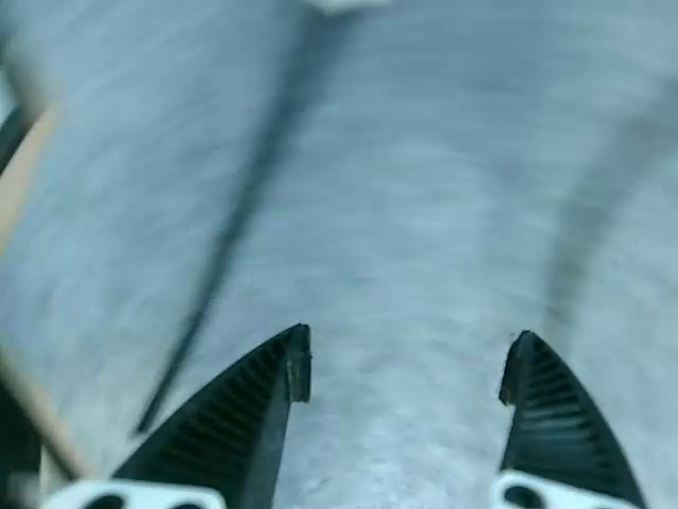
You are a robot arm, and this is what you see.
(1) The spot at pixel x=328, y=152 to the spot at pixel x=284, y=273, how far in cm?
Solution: Around 4.1 cm.
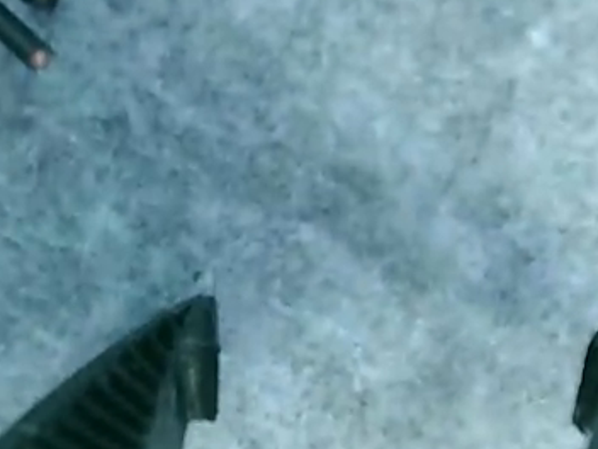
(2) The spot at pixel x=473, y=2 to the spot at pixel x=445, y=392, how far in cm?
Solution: Around 6.4 cm.
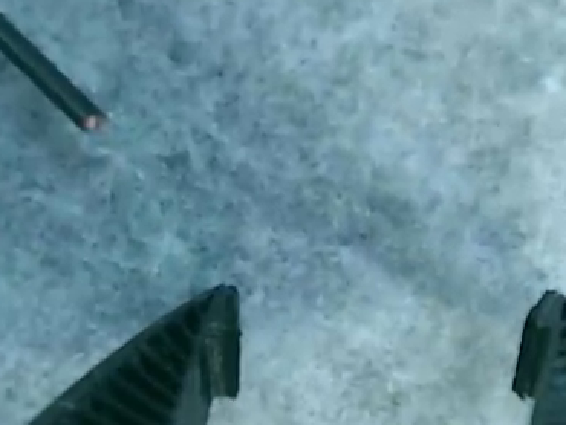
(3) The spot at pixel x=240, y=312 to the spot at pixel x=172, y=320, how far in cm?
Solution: Around 1.8 cm.
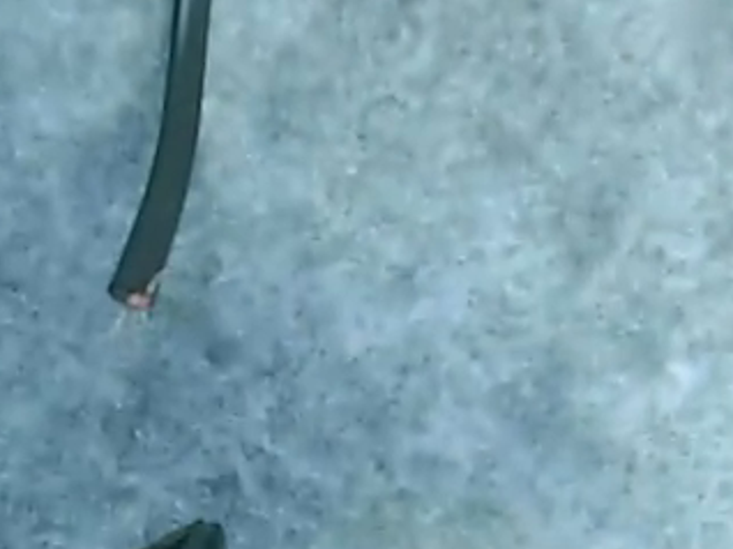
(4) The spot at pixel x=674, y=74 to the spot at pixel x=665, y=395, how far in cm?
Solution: Around 4.9 cm.
